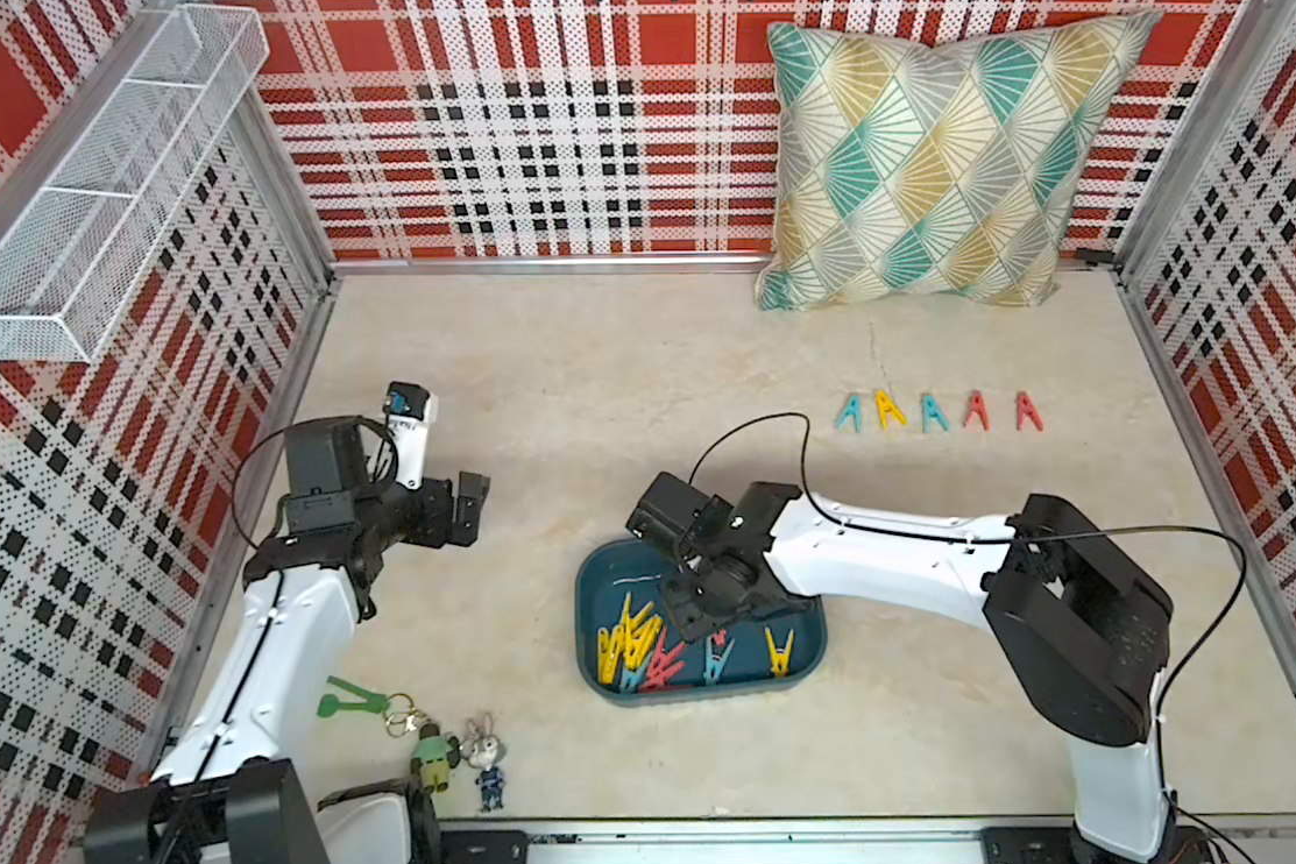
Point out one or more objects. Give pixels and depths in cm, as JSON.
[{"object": "geometric patterned pillow", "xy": [946, 169], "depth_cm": 95.6}, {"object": "yellow clothespin in box", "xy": [627, 643], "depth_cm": 86.6}, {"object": "rabbit figurine keychain", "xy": [484, 751], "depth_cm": 79.8}, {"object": "green figurine keychain", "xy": [439, 752], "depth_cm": 80.7}]
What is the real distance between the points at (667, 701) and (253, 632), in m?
0.437
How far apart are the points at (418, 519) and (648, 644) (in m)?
0.269
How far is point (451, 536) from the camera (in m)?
0.801
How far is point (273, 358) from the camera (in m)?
1.166
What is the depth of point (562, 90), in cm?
107.5
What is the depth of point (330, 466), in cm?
65.9
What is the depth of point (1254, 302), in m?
1.012
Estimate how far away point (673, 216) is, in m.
1.259
